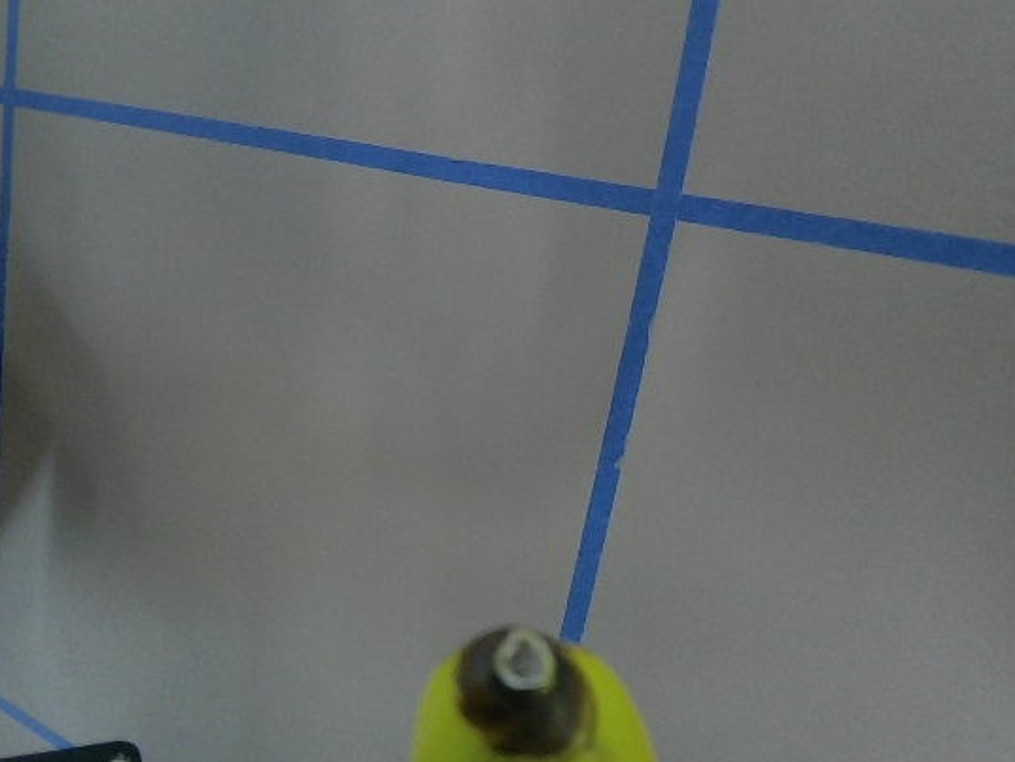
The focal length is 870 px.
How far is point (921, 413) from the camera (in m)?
0.299
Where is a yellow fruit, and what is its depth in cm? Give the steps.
Pixel: (532, 749)
Edge pixels: (414, 735), (647, 735)
Apparent size = 647 - 414 = 233 px
True size ≈ 3.7 cm
Depth = focal length × true size / apparent size = 870 × 3.7 / 233 = 13.8 cm
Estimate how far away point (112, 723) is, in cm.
54.1
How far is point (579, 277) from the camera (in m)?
0.353
